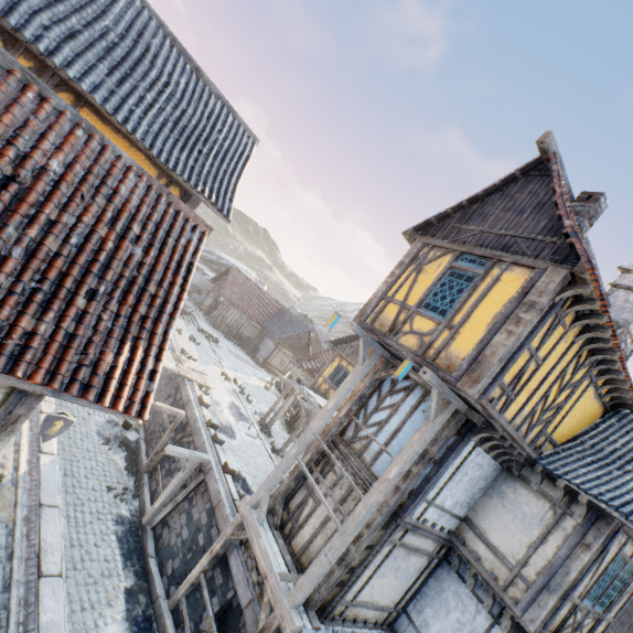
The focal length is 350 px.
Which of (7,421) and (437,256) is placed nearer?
(7,421)

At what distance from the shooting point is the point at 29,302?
4.35 meters

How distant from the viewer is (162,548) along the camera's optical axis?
11.4m

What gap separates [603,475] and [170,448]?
1180 cm

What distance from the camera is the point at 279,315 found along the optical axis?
3900 centimetres

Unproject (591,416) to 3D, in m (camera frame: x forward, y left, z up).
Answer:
(9.72, -7.32, -2.66)

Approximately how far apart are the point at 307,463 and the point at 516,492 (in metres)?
5.46

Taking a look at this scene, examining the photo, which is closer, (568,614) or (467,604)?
(568,614)

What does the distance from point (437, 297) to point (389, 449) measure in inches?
162

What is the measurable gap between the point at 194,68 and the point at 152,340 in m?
9.02

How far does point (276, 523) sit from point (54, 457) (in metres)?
5.86

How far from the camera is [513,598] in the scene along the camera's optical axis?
8.04 m

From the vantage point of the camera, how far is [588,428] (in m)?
9.71

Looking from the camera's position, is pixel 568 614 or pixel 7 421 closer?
pixel 7 421

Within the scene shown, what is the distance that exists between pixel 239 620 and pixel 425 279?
31.9ft

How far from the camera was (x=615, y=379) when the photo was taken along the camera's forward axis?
29.9ft

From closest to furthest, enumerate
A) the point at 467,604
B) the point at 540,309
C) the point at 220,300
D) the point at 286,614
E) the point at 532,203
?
the point at 540,309, the point at 286,614, the point at 532,203, the point at 467,604, the point at 220,300

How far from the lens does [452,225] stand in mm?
9630

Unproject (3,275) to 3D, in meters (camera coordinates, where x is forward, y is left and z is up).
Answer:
(4.18, 3.83, 0.51)

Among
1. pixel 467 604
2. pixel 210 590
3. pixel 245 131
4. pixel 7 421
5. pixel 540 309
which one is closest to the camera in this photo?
pixel 7 421

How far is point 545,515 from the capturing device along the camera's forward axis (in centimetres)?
849

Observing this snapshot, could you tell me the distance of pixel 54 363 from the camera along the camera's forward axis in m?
4.47

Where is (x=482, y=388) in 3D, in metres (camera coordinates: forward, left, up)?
(6.87, -3.15, -1.37)
